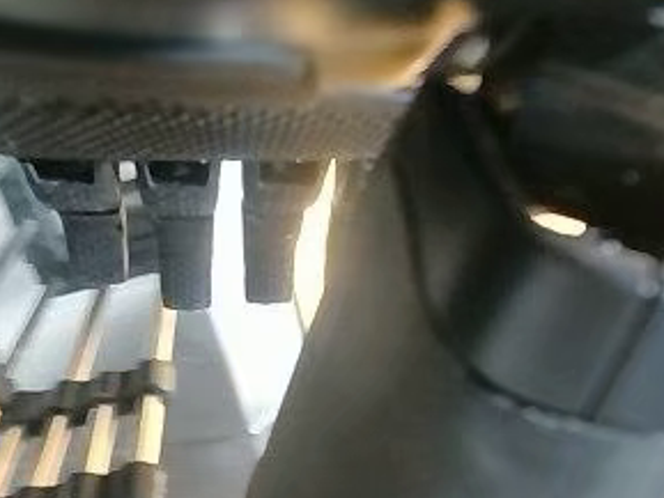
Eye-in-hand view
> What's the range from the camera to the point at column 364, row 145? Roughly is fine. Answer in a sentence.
In this image, the depth of the point at column 364, row 145 is roughly 82 mm.
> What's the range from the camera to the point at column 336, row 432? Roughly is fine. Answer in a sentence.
In this image, the depth of the point at column 336, row 432 is roughly 55 mm.
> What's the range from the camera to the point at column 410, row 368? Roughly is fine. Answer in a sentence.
In this image, the depth of the point at column 410, row 368 is roughly 50 mm.
